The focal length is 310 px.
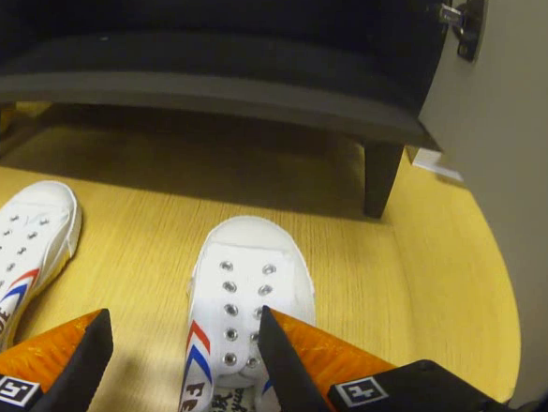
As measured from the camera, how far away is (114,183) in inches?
10.90

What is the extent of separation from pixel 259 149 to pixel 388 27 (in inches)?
10.16

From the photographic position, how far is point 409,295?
0.842 feet

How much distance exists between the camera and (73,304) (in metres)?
0.179

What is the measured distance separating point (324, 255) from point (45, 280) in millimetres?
237

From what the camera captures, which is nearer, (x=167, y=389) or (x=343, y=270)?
(x=167, y=389)

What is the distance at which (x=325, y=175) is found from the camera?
1.182 feet

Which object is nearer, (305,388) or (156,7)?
(305,388)

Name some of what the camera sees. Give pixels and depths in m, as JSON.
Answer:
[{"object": "wooden floor", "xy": [411, 260], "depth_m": 0.288}]

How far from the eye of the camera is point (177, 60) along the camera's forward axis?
256 mm

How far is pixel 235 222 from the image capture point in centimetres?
22.8

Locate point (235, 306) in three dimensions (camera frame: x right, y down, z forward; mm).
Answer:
(-21, 71, 176)

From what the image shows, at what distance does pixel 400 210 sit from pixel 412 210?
2.1 centimetres

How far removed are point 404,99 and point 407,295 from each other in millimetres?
208

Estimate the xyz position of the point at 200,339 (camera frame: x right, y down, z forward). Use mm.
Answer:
(-37, 87, 152)

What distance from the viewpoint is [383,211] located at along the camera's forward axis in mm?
334

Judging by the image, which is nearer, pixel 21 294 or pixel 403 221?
pixel 21 294

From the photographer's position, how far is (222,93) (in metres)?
0.207
